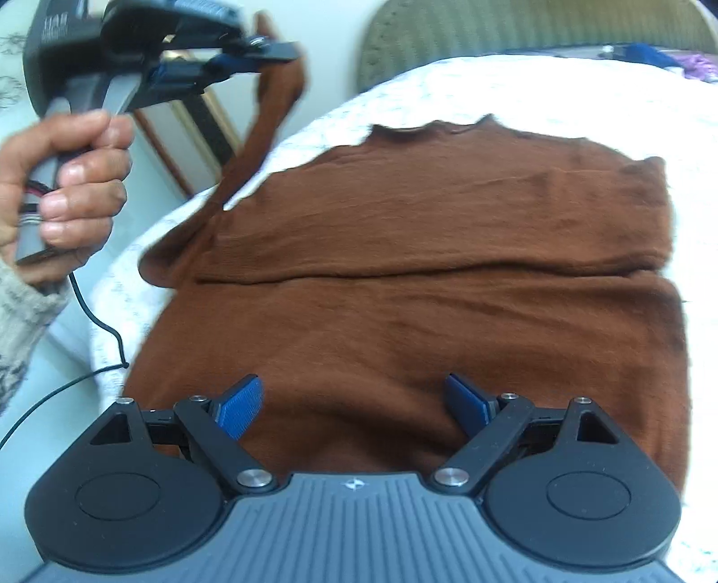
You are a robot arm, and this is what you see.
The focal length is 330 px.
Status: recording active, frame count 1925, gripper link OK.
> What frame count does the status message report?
1925 frames
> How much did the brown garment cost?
I can't tell its price from the photo.
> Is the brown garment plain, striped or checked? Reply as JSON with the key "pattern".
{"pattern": "plain"}
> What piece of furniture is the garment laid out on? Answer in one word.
Bed
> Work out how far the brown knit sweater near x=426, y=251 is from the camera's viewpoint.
roughly 21.2 centimeters
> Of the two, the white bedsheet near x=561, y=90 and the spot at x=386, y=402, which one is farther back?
the white bedsheet near x=561, y=90
